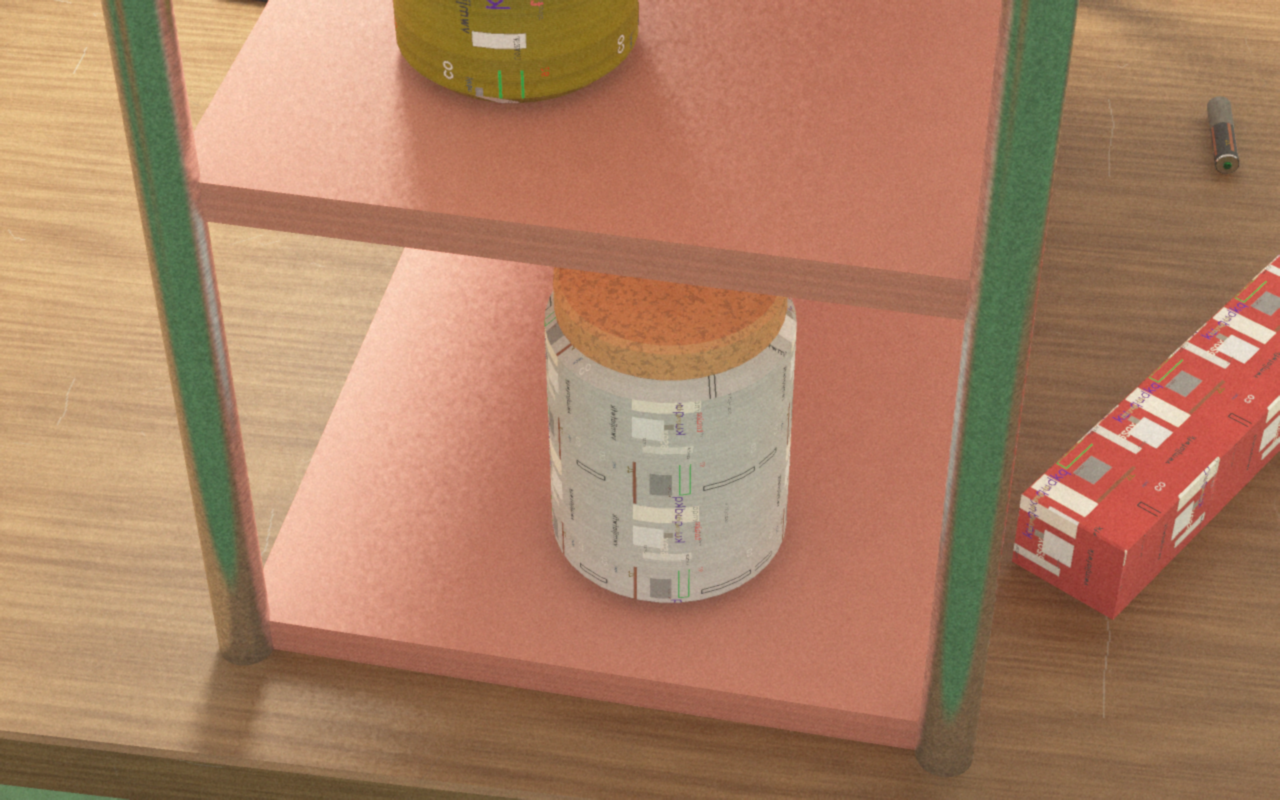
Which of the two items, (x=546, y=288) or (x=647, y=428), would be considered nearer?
(x=647, y=428)

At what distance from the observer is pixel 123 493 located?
3.002ft

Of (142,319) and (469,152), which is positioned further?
(142,319)

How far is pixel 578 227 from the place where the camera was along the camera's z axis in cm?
70.0

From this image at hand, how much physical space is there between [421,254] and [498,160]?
27.6cm

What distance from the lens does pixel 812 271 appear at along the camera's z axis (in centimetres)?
69.2

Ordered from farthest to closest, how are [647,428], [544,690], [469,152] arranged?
[544,690] > [647,428] > [469,152]

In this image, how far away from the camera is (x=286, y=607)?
852mm

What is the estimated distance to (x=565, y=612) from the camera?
0.850 m

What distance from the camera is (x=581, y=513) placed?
2.735ft

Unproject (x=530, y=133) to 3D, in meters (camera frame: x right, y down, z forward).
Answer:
(-0.033, -0.081, 0.734)

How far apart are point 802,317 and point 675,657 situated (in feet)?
0.611

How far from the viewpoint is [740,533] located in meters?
0.832

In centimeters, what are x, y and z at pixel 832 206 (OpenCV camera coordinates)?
(5.6, -5.6, 70.7)

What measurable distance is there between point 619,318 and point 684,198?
0.264 feet

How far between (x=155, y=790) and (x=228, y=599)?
0.238 feet

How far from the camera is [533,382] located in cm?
93.8
